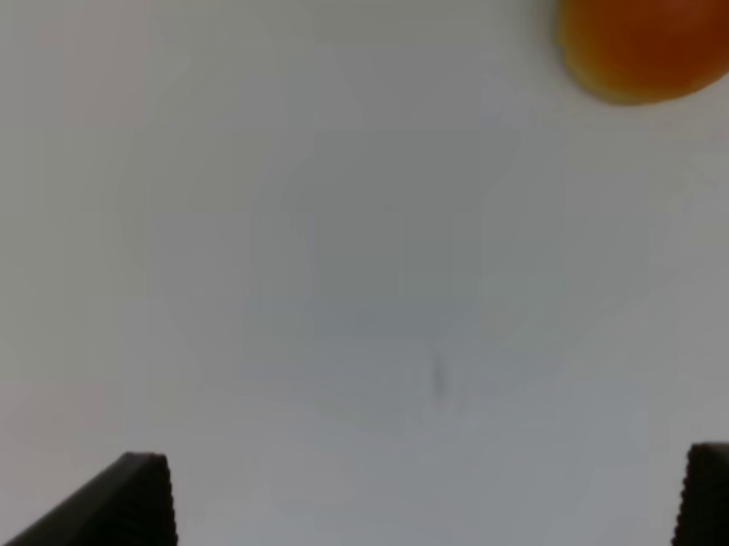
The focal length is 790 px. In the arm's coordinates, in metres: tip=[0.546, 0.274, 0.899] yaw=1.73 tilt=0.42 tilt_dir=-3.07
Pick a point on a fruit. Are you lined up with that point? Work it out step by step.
Fruit: at (649, 30)
Spot straight below the gripper: (396, 371)
Offset right in the image ≈ 0.075 m
Offset up in the image ≈ 0.106 m
Image right, in the arm's axes = (cos(yaw), sin(yaw)) = (cos(1.73), sin(1.73)) = (-0.159, 0.987)
Image up, in the arm's axes = (-sin(yaw), cos(yaw)) = (-0.987, -0.159)
Move = offset right × image right + offset up × image up = 0.075 × (-0.159, 0.987) + 0.106 × (-0.987, -0.159) = (-0.117, 0.057) m
Target = tip + move = (0.546, 0.274) + (-0.117, 0.057) = (0.429, 0.331) m
Distance to move = √((-0.117)² + 0.057²) = 0.130 m
Lined up (within 0.02 m)? 0.130 ≥ 0.02, so no
